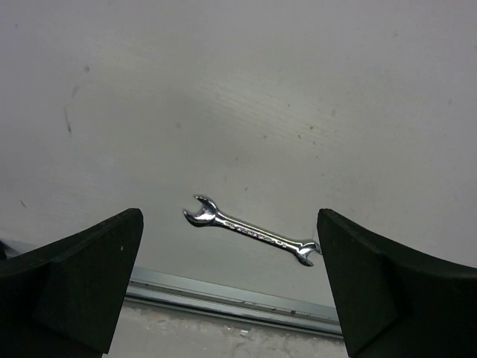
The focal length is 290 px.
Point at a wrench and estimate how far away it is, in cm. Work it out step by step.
Position in the image: (253, 236)
Opposite edges: (198, 210), (309, 255)
Size in pixels = sqrt((309 - 198)^2 + (255 - 210)^2) = 120 px
True size: about 13.4 cm
Distance = focal length * true size / size in pixels = 290 * 13.4 / 120 = 32.4 cm
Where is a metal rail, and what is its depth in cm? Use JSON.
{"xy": [223, 299], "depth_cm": 31.5}
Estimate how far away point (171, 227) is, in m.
0.29
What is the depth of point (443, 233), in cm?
36.4
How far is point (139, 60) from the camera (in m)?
0.26
